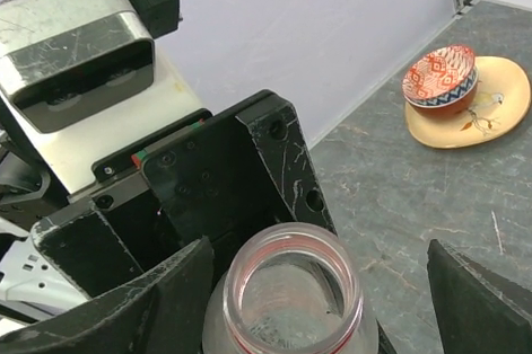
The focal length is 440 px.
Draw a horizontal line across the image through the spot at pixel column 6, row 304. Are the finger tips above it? yes
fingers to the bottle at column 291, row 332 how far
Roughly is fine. approx. 4 centimetres
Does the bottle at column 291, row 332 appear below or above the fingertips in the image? below
